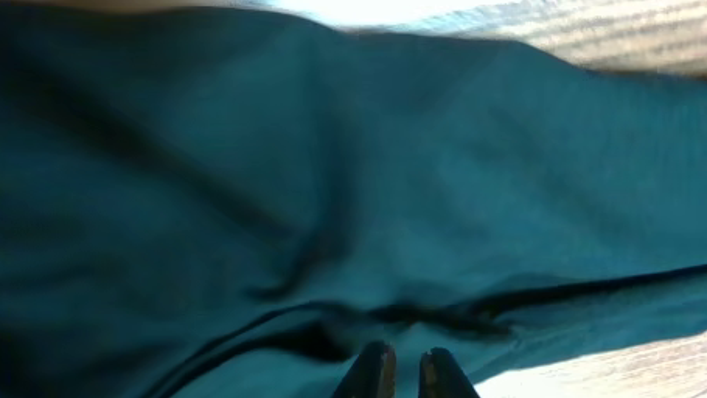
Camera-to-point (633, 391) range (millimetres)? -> 290 millimetres
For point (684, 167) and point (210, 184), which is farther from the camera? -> point (684, 167)
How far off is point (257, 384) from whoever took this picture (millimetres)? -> 216 millimetres
